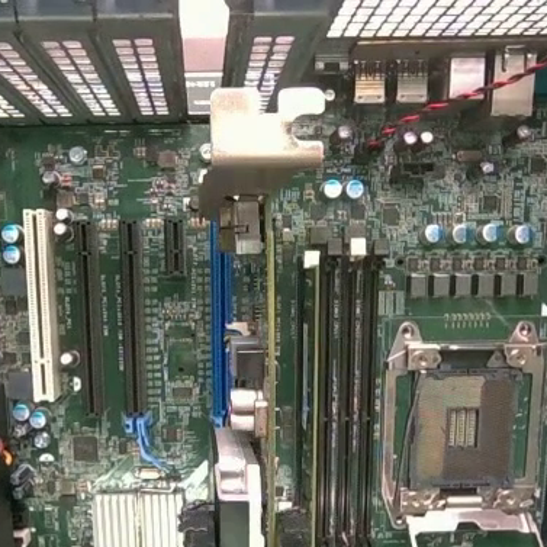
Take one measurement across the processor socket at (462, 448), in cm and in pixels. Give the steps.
True size ≈ 8.1 cm
Edges: (462, 341), (462, 507)
Apparent size = 507 − 341 = 166 px
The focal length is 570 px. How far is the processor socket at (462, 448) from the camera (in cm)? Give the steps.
Distance = focal length × true size ÷ apparent size = 570 × 8.1 ÷ 166 = 27.8 cm
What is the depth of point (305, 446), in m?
0.273
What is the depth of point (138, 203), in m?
0.260
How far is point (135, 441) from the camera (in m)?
0.275
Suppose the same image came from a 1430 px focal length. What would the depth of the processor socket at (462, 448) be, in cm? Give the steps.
Distance = focal length × true size ÷ apparent size = 1430 × 8.1 ÷ 166 = 69.8 cm
